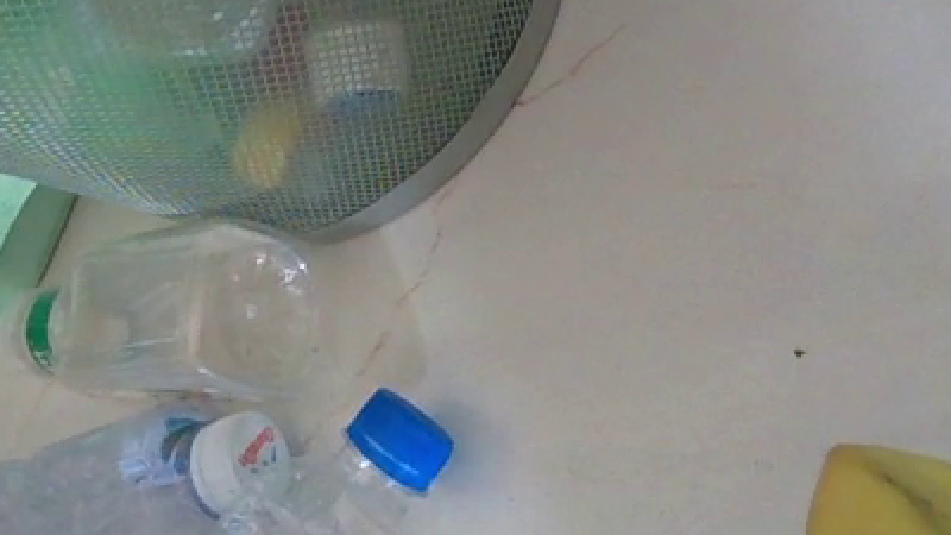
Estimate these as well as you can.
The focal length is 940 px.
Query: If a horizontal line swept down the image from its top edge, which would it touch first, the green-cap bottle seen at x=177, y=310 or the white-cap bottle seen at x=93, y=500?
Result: the green-cap bottle
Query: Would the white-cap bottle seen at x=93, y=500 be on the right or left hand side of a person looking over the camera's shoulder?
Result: left
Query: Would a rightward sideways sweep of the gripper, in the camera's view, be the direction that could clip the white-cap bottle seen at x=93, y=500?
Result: no
